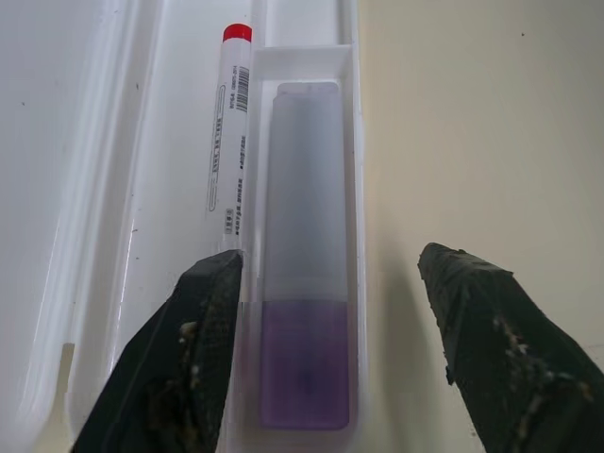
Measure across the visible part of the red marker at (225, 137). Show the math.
Real size ≈ 1.2 cm
Edges: (212, 137), (246, 139)
Size in the image = √((246 − 212)² + (139 − 137)²) = 34 px
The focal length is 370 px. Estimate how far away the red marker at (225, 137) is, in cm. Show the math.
Depth = focal length × real size ÷ size in the image = 370 × 1.2 ÷ 34 = 13.1 cm
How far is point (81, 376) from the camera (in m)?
0.116
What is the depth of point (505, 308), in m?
0.068
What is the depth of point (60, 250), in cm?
12.4
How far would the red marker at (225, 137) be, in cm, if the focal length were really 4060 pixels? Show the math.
Depth = focal length × real size ÷ size in the image = 4060 × 1.2 ÷ 34 = 143.3 cm
